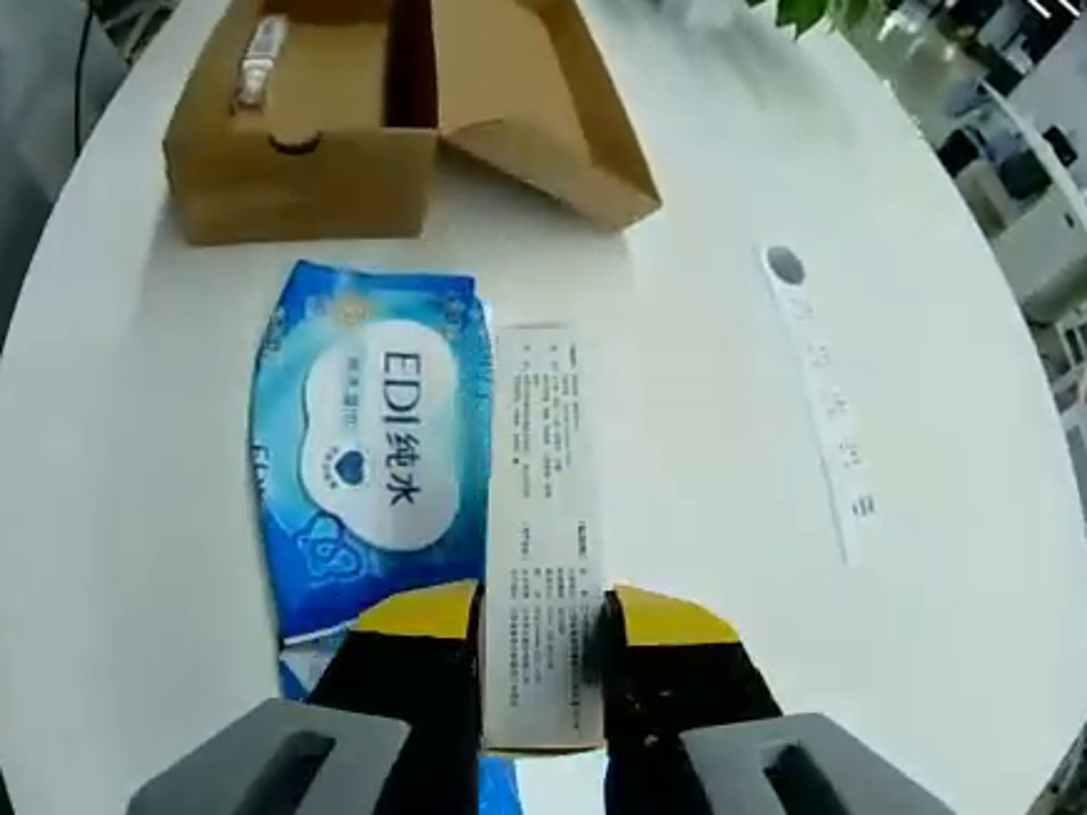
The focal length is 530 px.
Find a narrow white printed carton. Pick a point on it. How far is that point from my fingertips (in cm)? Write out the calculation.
Where the fingertips would meet: at (587, 554), depth ≈ 12.8 cm
Narrow white printed carton: at (539, 524), depth ≈ 11.6 cm
Ahead = object depth − fingertip depth = 11.6 − 12.8 = -1.2 cm
Right of the fingertips ≈ -1.2 cm
Down from the fingertips ≈ -1.3 cm
Total distance = √(ahead² + right² + down²) = √((-1.2)² + (-1.2)² + (-1.3)²) = 2.1 cm
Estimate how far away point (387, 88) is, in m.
0.382
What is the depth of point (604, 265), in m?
0.360
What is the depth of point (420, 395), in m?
0.243
